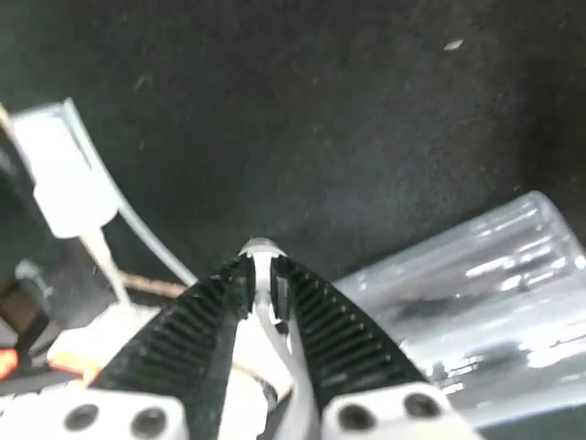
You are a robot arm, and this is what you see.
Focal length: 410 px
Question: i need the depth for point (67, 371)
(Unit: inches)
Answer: The camera is 7.4 inches from point (67, 371).

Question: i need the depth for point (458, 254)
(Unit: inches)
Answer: The camera is 6.1 inches from point (458, 254).

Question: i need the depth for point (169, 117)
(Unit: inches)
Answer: The camera is 5.5 inches from point (169, 117).

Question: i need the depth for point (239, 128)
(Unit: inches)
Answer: The camera is 5.5 inches from point (239, 128).

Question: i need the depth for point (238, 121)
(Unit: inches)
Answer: The camera is 5.4 inches from point (238, 121).

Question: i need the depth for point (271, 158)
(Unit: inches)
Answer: The camera is 5.6 inches from point (271, 158).

